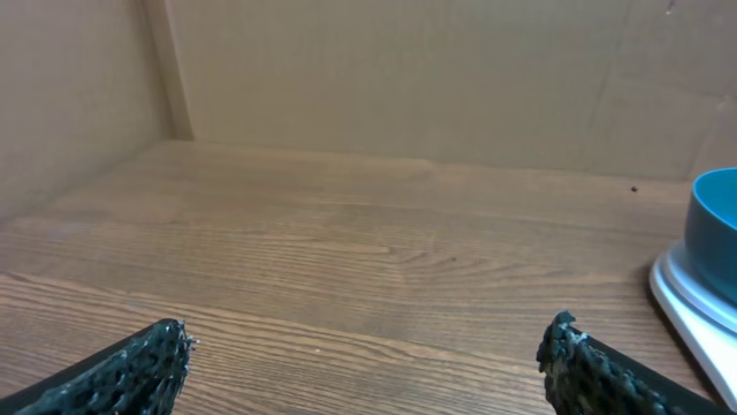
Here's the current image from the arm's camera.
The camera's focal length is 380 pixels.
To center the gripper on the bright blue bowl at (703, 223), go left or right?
Right
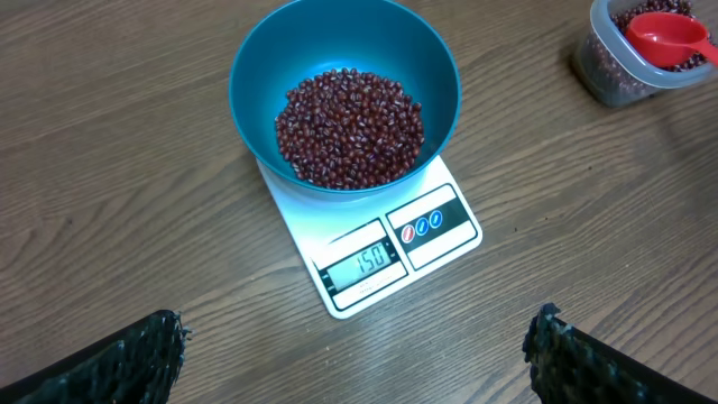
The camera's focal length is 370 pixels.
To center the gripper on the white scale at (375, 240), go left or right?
Right
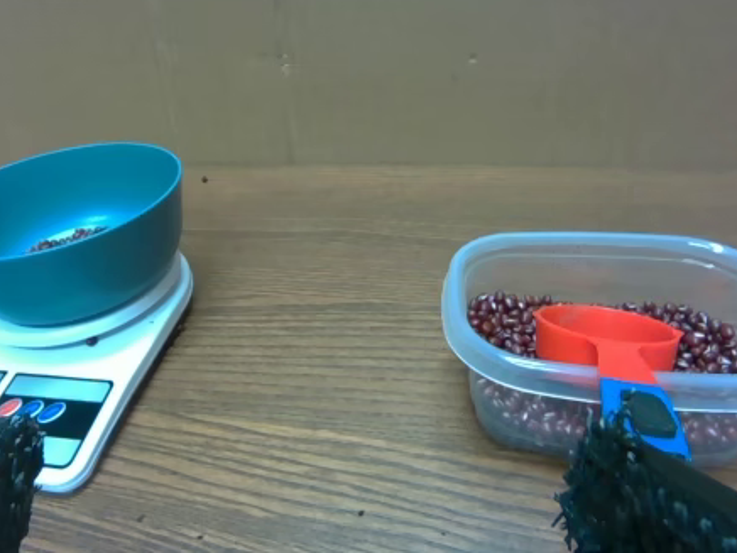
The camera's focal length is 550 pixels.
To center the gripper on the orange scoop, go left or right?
Right
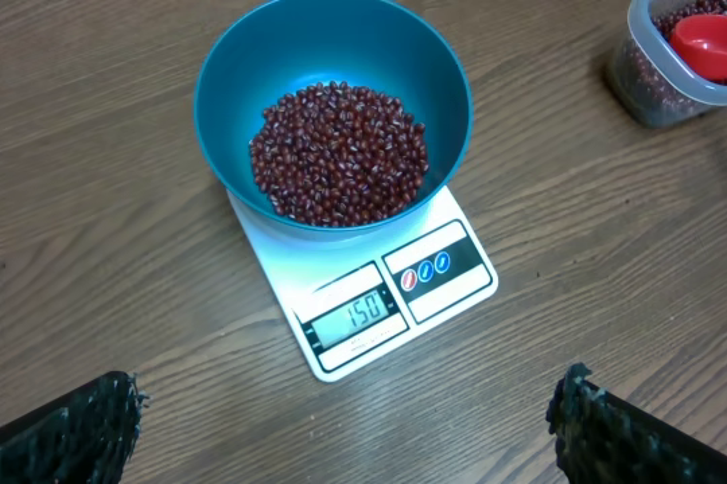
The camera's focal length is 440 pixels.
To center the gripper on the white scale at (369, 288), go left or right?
Right
